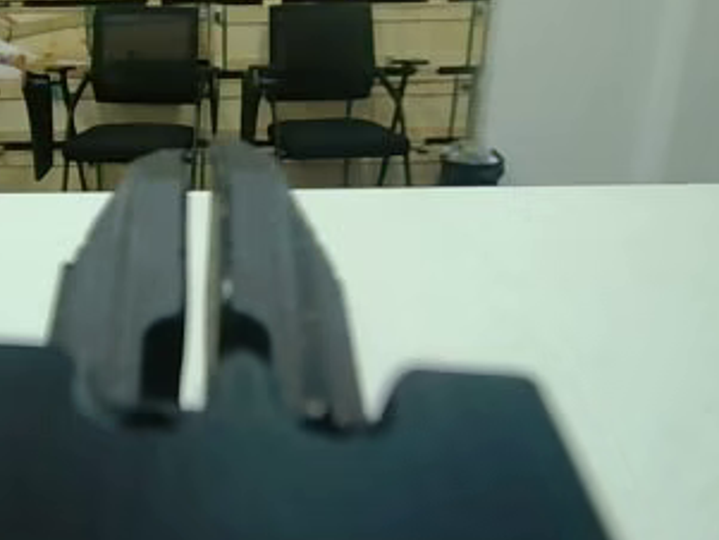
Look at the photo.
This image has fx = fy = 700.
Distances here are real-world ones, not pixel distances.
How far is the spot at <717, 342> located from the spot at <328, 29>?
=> 240.3 cm.
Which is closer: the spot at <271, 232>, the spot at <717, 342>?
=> The spot at <271, 232>.
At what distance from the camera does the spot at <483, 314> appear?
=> 45.2 cm.
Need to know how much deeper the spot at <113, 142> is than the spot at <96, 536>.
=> 222.4 cm.
